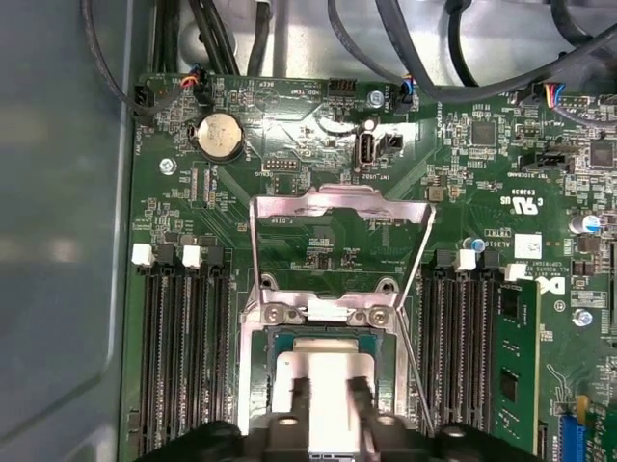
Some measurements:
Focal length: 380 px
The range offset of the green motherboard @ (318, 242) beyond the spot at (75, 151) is 4 cm.
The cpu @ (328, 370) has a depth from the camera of 16 cm.
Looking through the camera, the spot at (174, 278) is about 17 cm away.
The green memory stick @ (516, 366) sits 15 cm from the camera.
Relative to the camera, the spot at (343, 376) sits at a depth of 16 cm.
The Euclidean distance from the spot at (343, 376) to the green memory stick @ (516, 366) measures 7 cm.
